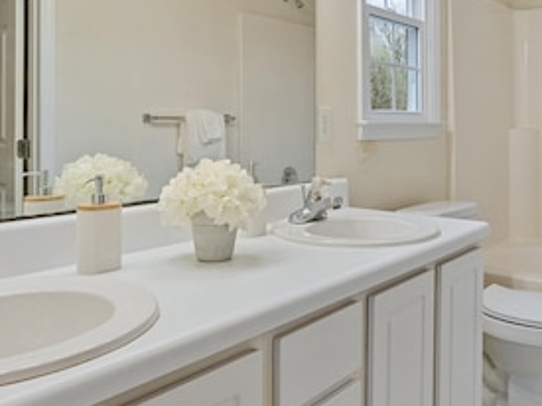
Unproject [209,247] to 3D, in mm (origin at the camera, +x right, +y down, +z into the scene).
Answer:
(-124, 89, 1240)

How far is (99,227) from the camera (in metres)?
1.16

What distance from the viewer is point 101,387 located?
72 cm

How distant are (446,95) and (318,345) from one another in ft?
6.15

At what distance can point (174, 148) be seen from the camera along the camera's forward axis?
148 centimetres

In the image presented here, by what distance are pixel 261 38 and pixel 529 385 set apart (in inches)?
62.7

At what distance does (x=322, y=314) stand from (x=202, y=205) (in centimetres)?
33

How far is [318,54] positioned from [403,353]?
1.04 meters

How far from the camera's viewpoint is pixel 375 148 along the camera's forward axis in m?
2.19

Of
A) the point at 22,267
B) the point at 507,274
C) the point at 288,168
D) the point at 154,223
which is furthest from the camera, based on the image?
the point at 507,274

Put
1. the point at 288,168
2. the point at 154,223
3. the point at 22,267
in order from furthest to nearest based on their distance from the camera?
the point at 288,168, the point at 154,223, the point at 22,267

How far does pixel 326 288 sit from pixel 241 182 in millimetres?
308

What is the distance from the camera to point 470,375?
1.63m

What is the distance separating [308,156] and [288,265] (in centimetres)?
72

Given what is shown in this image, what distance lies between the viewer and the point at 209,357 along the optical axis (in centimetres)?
90

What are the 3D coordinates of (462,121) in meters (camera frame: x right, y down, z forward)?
(0.96, -0.41, 2.72)

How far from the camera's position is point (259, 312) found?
93 centimetres

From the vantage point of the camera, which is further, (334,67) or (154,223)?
(334,67)

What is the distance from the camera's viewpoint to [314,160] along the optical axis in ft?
6.26

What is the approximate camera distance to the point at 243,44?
1648mm

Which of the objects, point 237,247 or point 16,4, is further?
point 237,247

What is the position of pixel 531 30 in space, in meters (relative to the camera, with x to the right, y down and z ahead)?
(1.58, -1.04, 3.18)
